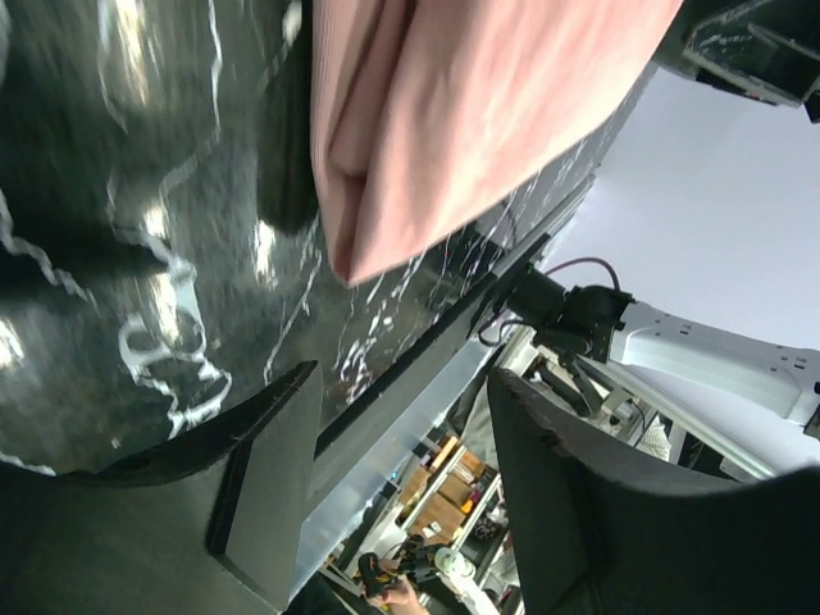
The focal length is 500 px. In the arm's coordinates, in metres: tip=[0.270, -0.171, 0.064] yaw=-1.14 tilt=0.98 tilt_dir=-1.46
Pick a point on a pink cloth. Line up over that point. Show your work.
Pink cloth: at (445, 99)
Going straight down, the gripper lands at: (268, 280)
Error right in the picture: about 0.046 m
Error up in the picture: about 0.058 m
Picture right, in the arm's axes = (cos(yaw), sin(yaw)) = (cos(-1.14), sin(-1.14)) = (0.418, -0.909)
Picture up, in the arm's axes = (-sin(yaw), cos(yaw)) = (0.909, 0.418)
Move = error right * picture right + error up * picture up = 0.046 * (0.418, -0.909) + 0.058 * (0.909, 0.418) = (0.072, -0.018) m
Goal = tip + move = (0.270, -0.171) + (0.072, -0.018) = (0.342, -0.189) m
Length of the move = sqrt(0.072^2 + (-0.018)^2) = 0.074 m
Lined up before moving (within 0.02 m)? 0.074 >= 0.02, so no
